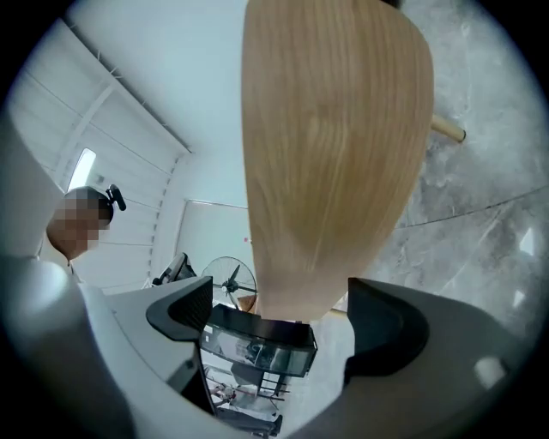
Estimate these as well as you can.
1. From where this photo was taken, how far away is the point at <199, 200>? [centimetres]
213.2 cm
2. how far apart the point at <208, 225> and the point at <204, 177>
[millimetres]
889 mm
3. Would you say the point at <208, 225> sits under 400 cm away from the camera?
Yes
